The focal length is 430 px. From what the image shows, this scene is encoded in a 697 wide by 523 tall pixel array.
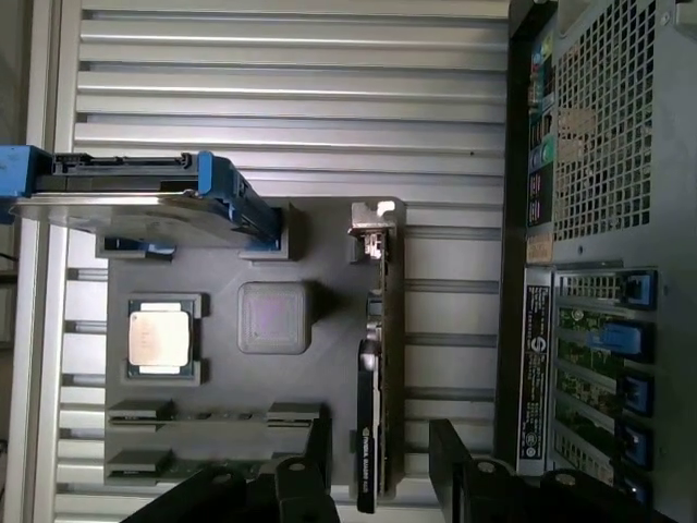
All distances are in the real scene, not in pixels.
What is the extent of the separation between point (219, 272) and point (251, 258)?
0.044 meters

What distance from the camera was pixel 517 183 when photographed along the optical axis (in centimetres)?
29.8

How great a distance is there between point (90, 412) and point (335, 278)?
0.211 metres

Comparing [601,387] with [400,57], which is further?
[400,57]

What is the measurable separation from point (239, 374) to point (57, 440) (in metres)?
0.151

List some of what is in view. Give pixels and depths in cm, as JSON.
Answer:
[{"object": "gpu", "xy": [381, 327], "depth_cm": 23.7}]

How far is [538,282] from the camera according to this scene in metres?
0.295

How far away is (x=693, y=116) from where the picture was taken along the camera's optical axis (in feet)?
0.490

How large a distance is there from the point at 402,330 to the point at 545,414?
11.2 cm

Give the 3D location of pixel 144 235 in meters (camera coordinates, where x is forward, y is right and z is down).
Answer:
(0.261, -0.124, -0.019)

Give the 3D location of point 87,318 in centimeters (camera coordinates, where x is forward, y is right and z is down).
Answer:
(32.0, -19.6, 3.9)

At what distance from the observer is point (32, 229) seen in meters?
0.321

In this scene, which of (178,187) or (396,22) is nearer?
(178,187)

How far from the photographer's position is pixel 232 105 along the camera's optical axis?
0.325 metres

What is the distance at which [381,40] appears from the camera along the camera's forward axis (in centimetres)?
32.3

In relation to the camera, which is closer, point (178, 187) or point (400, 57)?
point (178, 187)

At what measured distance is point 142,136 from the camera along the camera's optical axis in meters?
0.325

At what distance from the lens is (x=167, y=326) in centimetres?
29.9
